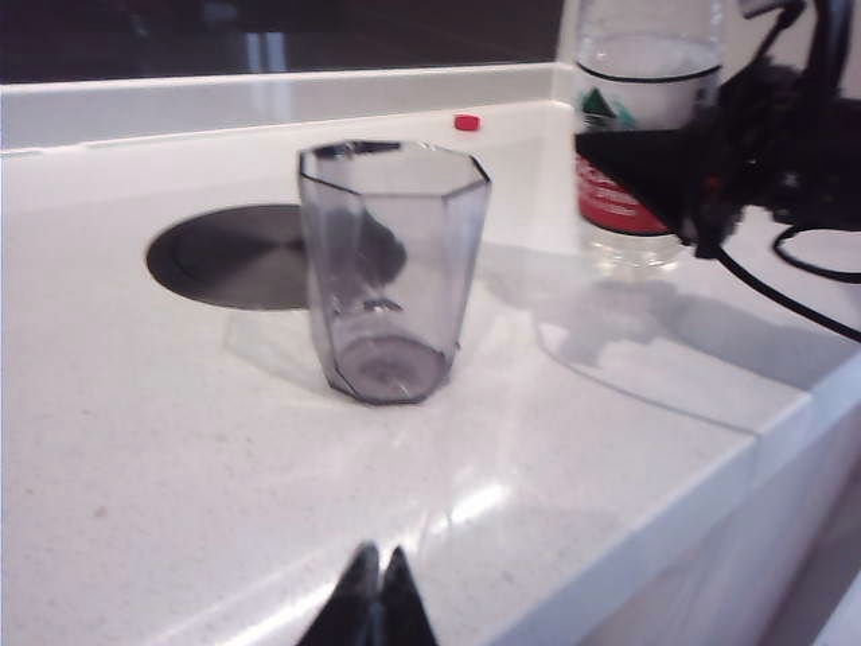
Question: need width of the mug
[mm]
Answer: ~71 millimetres

Question: Okay, and how long is the mug (mm)?
Answer: ~123 millimetres

Question: From the camera's point of view, is the small red cap or the dark round disc farther away?
Answer: The small red cap

Question: Please identify which of the mug and the bottle is nearest the camera.
Answer: The mug

